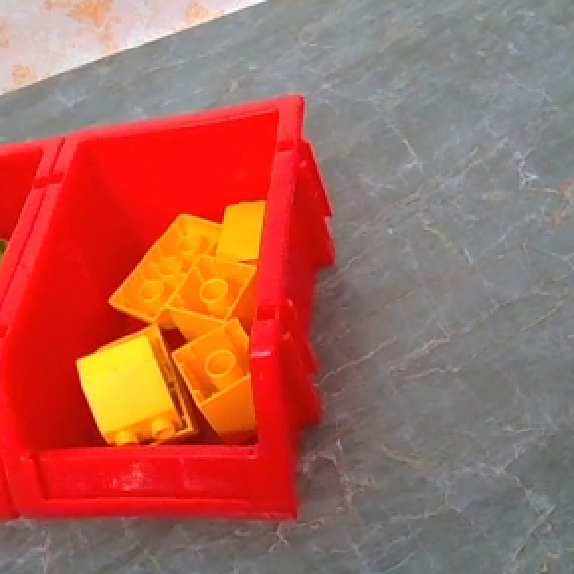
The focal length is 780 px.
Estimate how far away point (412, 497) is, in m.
0.308
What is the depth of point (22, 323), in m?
0.318
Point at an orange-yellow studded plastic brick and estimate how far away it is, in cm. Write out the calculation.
Position in the image: (189, 238)
Opposite edges: (136, 318), (195, 217)
Apparent size = √((195 - 136)² + (318 - 217)²) = 117 px
Actual size ≈ 6.1 cm
Distance from the camera = focal length × actual size / apparent size = 780 × 6.1 / 117 = 40.7 cm
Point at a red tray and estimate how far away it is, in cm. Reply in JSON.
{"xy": [127, 177], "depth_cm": 38.3}
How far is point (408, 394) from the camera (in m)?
0.335
